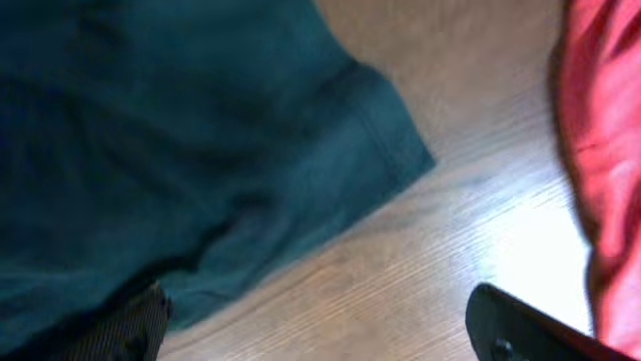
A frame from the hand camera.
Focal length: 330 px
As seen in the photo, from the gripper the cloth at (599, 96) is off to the right.
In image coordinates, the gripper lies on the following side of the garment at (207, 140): right.
